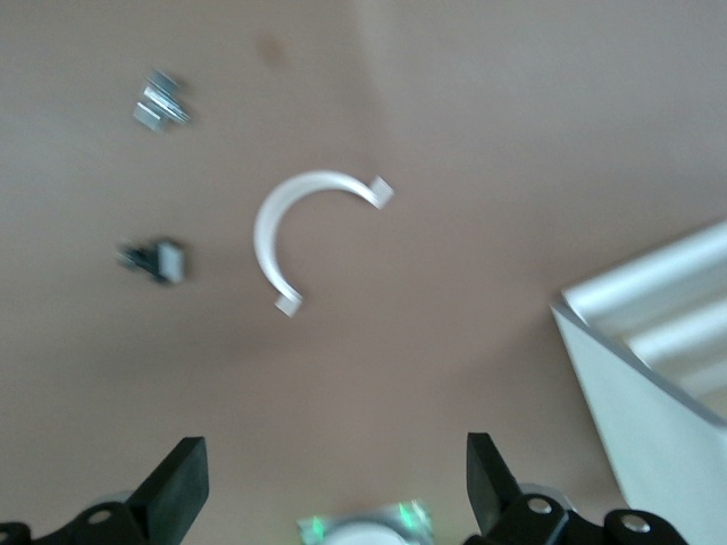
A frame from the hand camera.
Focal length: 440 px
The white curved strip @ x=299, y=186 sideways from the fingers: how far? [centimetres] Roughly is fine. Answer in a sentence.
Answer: Seen from the wrist camera, the white curved strip @ x=299, y=186 is offset from the fingertips by 7 centimetres left.
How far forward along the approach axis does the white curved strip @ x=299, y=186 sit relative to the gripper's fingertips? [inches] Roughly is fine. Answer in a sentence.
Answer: The approach-axis offset between the TCP and the white curved strip @ x=299, y=186 is 14 inches.
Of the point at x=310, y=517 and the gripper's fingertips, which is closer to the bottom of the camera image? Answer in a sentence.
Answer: The point at x=310, y=517 is nearer the bottom of the camera image than the gripper's fingertips.
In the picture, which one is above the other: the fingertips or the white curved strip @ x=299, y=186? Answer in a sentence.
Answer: In the picture, the white curved strip @ x=299, y=186 is above the fingertips.
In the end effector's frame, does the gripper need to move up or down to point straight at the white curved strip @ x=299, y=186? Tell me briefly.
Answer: The gripper should go up.
